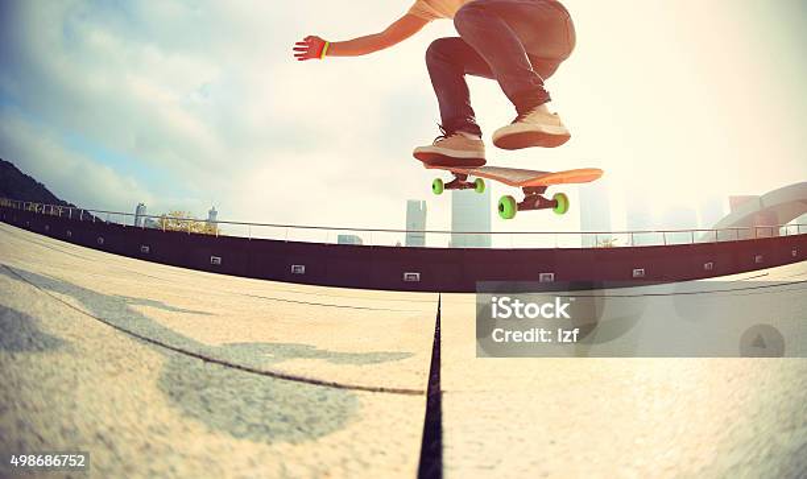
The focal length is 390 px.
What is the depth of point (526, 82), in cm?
120.9
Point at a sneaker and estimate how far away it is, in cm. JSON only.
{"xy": [533, 131], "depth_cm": 120.2}
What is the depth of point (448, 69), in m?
1.548
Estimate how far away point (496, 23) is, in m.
1.198
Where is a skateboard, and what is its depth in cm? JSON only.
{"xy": [520, 181], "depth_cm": 166.8}
